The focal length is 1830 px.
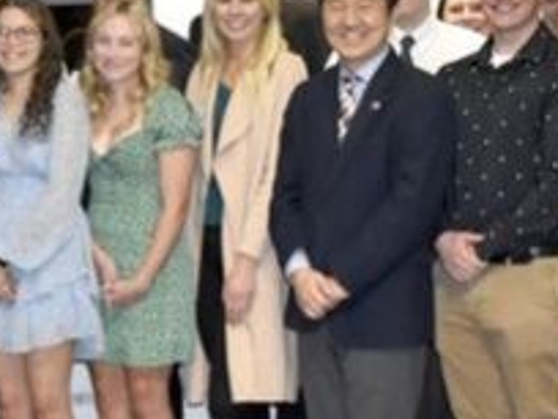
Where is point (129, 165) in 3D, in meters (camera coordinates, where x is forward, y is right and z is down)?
(4.96, -0.40, -0.12)

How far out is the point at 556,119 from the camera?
4.70m

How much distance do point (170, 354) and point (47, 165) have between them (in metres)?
0.63

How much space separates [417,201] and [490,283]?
0.29 m

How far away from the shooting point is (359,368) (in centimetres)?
475

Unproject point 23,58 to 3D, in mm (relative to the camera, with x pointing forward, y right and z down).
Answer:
(4788, -670, -397)

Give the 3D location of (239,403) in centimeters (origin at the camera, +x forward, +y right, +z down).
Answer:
(524, -11, 55)

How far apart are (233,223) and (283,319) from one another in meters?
0.30

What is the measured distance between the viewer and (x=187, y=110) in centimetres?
499

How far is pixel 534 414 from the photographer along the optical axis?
4760 millimetres

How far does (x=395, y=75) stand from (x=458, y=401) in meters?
0.88

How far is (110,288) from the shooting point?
497 cm

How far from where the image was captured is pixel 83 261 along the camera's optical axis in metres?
4.89

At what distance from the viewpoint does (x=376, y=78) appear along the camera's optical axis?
186 inches

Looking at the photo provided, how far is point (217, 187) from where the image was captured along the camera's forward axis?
5.22m

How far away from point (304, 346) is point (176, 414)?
1.06m

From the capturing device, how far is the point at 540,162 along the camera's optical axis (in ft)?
15.5

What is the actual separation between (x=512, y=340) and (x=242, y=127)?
0.96 meters
